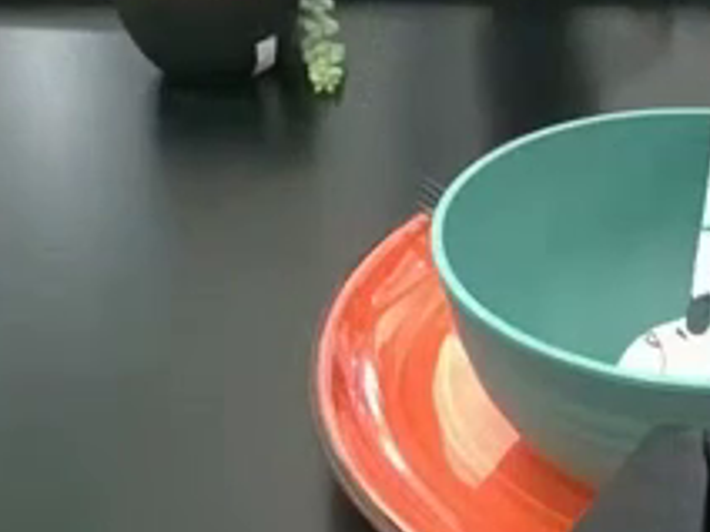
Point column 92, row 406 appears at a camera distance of 384 millimeters.
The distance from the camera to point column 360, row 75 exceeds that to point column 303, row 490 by 281 millimeters.
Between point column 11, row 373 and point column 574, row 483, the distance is 206 millimeters.
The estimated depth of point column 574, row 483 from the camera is 299 millimeters.
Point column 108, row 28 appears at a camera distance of 706 millimeters.
